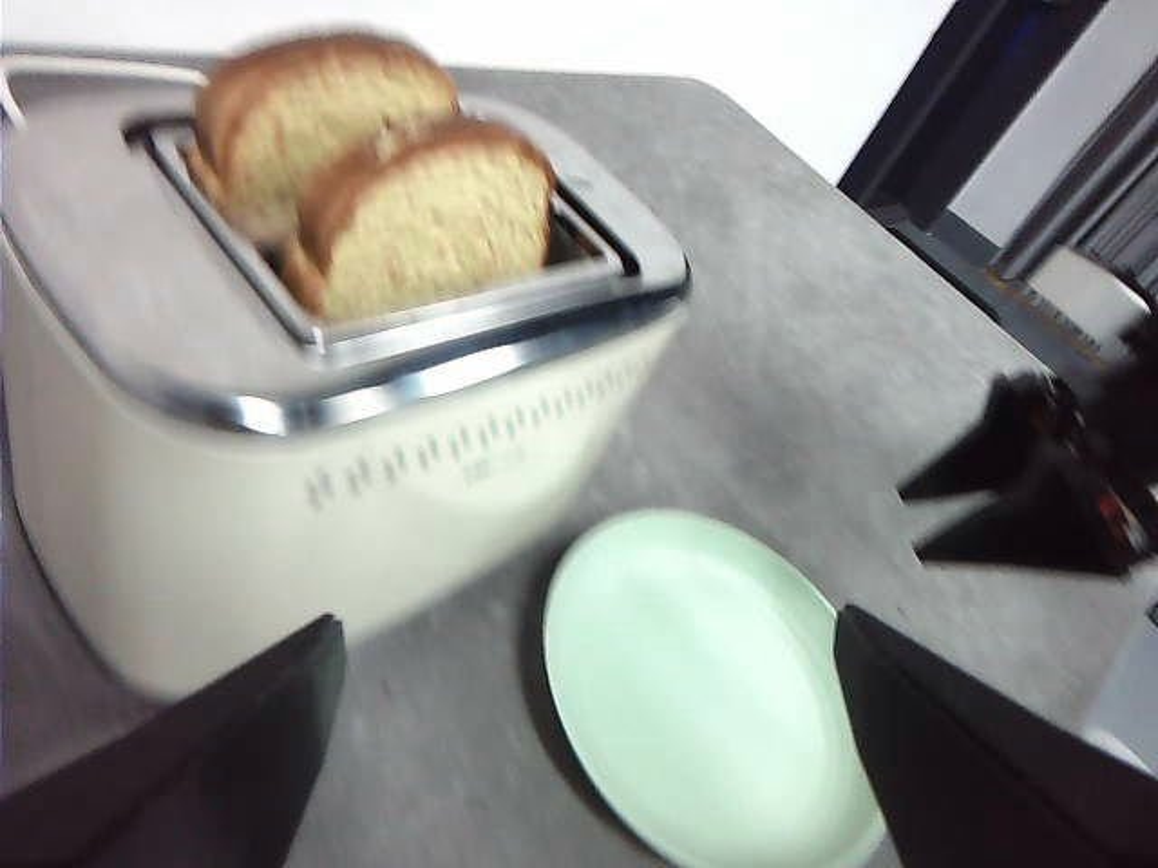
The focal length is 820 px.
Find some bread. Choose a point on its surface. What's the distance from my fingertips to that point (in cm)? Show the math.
Where the fingertips would meet: at (599, 632), depth ≈ 12.3 cm
Bread: at (283, 107), depth ≈ 27.5 cm
Ahead = object depth - fingertip depth = 27.5 - 12.3 = 15.2 cm
Right of the fingertips ≈ -10.4 cm
Down from the fingertips ≈ -13.9 cm
Straight-line distance = sqrt(ahead^2 + right^2 + down^2) = sqrt(15.2^2 + (-10.4)^2 + (-13.9)^2) = 23.1 cm
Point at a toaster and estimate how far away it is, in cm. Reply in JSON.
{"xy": [239, 465], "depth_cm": 23.2}
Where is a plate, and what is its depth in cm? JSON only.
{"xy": [690, 641], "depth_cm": 46.5}
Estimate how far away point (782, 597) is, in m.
0.502
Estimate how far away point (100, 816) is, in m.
0.073
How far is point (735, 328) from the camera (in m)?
0.729
